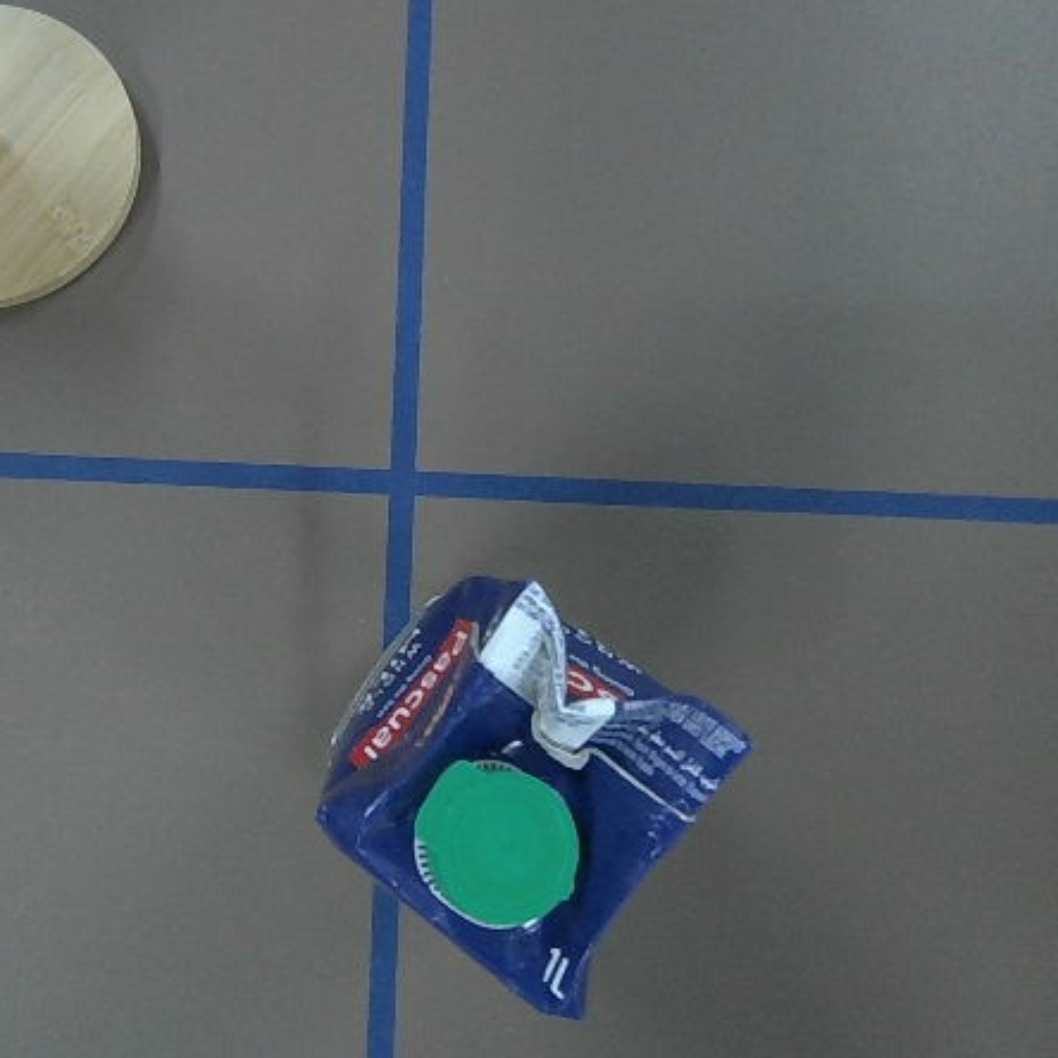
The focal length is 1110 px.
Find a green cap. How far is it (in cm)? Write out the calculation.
Position in the image: (496, 837)
Edges: (421, 808), (572, 883)
Size in pixels = √((572 − 421)² + (883 − 808)²) = 169 px
Real size ≈ 3.4 cm
Distance from the camera = focal length × real size ÷ size in pixels = 1110 × 3.4 ÷ 169 = 22.3 cm
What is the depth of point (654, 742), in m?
0.228
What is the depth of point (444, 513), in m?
0.428
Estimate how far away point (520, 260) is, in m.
0.441
